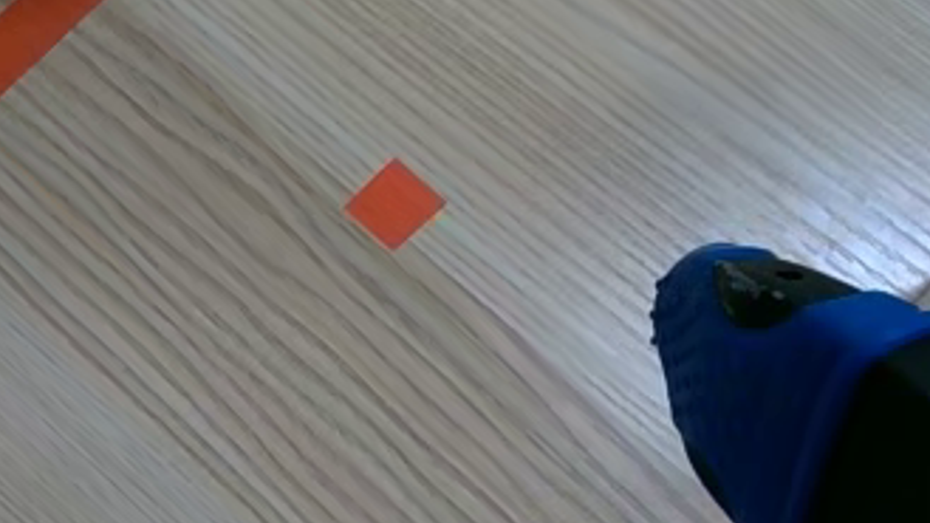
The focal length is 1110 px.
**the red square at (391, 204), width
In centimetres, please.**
roughly 1.9 cm

